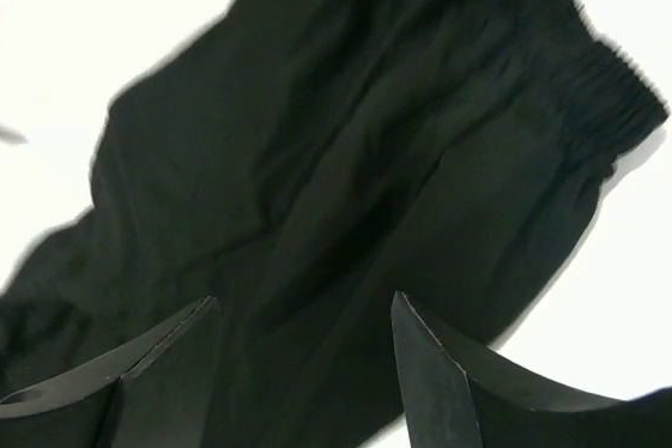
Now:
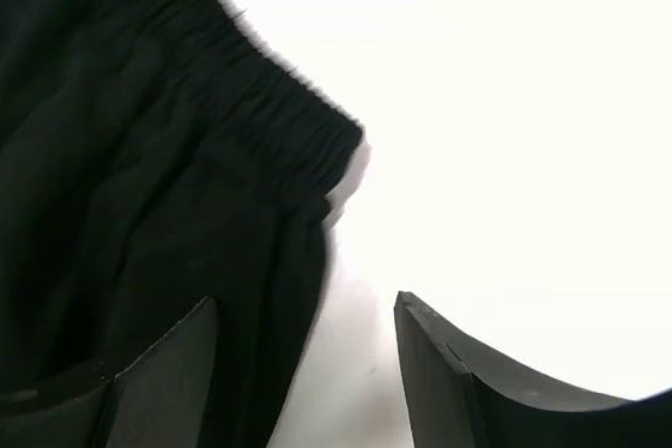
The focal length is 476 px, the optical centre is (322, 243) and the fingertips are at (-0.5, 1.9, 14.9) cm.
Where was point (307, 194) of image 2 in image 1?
[594, 155]
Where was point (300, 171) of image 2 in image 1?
[594, 133]
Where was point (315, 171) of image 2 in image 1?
[609, 136]
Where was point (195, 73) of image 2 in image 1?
[532, 42]
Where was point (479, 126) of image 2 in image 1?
out of view
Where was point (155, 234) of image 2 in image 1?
[463, 154]
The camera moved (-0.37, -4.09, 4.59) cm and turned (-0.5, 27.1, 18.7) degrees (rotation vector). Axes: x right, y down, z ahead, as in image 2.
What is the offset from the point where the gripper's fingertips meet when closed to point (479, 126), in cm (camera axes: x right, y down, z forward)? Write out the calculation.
Match in image 1: out of view, so can't triangulate
Estimated depth ≈ 16.6 cm
Right of the camera = (x - centre x) × depth / focal length = (479 - 322) × 16.6 / 476 = 5.5 cm
Down from the camera = (y - centre y) × depth / focal length = (126 - 243) × 16.6 / 476 = -4.1 cm
Offset = (right, down, depth) - fingertips = (5.5, -4.1, 16.6) - (-0.5, 1.9, 14.9) = (6.0, -6.0, 1.7) cm
Is that point where the fingertips would close? no
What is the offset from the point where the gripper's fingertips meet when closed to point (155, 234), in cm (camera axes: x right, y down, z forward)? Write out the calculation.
Match in image 1: (463, 154)
Lens distortion: small
Without the rotation = (463, 154) rotated by (0.5, -27.1, -18.7) degrees = (200, 147)
Shift in y = 147 - 234 = -87 px
Pixels from centre = 147 - 243 = -96 px
Depth = (focal length × move down - pixels from centre × move ahead) / shift = (476 × (-4.09) - (-96) × 4.59) / (-87) = (-1946.84 - (-440.64)) / (-87) = -1506.2 / (-87) = 17.3 cm
Right of the camera = (x - centre x) × depth / focal length = (155 - 322) × 17.3 / 476 = -6.1 cm
Down from the camera = (y - centre y) × depth / focal length = (234 - 243) × 17.3 / 476 = -0.3 cm
Offset = (right, down, depth) - fingertips = (-6.1, -0.3, 17.3) - (-0.5, 1.9, 14.9) = (-5.6, -2.2, 2.4) cm
Is that point where the fingertips would close? no
